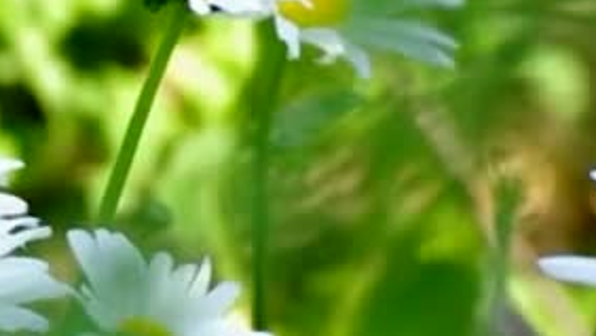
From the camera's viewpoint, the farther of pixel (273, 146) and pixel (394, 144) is pixel (273, 146).
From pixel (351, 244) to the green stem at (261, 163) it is 11.1 centimeters.
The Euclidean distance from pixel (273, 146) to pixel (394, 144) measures 14.7 centimeters.
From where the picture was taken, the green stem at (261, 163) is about 85.8 centimeters away.
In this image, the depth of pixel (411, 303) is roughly 69.1 centimeters.
